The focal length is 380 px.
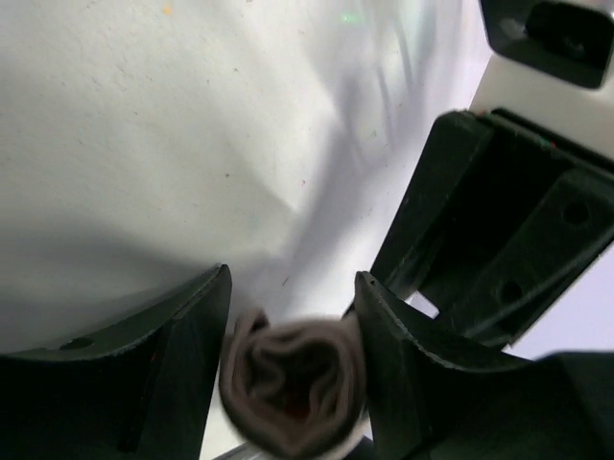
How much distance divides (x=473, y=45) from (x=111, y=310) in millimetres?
417

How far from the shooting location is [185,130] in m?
0.110

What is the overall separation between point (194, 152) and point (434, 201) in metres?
0.091

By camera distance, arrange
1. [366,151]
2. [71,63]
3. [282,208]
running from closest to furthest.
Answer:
[71,63] → [282,208] → [366,151]

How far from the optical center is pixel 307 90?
0.514 ft

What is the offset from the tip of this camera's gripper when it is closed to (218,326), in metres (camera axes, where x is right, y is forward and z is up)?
(-0.024, -0.019, -0.015)

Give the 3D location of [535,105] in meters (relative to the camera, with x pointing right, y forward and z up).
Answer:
(0.084, 0.136, 0.046)

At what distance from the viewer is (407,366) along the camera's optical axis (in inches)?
2.83

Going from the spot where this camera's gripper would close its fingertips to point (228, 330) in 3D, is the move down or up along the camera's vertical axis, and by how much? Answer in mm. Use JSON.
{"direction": "down", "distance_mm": 27}

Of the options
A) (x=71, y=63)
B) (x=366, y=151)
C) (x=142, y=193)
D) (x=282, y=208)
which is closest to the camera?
(x=71, y=63)

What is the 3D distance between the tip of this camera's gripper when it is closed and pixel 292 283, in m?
0.067

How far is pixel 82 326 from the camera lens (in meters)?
0.105

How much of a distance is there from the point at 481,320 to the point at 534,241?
33 mm

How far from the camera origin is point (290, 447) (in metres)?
0.108

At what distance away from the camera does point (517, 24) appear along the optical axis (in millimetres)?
123

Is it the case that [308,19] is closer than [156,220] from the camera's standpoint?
No

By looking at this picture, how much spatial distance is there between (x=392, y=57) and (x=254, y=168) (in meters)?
0.128

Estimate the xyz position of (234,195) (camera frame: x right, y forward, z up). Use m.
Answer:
(-0.027, 0.142, 0.014)

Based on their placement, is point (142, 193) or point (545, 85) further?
point (545, 85)

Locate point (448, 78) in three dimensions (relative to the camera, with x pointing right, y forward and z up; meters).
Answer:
(0.132, 0.345, 0.143)

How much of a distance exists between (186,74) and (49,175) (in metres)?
0.044

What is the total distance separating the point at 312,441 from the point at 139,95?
0.106 meters

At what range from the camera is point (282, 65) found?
13.7 centimetres

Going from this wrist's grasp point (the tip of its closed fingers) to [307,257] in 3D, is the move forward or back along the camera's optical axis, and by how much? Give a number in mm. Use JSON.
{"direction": "forward", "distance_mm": 72}

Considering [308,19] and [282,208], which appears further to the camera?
[282,208]

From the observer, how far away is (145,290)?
12.1 centimetres

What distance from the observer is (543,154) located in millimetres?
130
